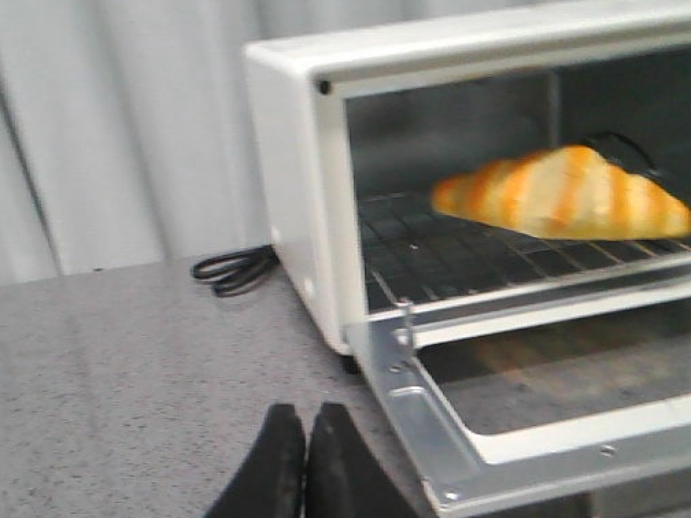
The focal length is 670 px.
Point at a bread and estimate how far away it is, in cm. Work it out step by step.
Location: (562, 192)
Edges: (562, 147), (562, 239)
Size in pixels = 239 − 147 = 92 px
Physical size ≈ 5.8 cm
Depth = focal length × physical size ÷ size in pixels = 670 × 5.8 ÷ 92 = 42.2 cm
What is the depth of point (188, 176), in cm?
67.1
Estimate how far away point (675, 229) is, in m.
0.41
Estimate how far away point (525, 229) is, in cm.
43.3
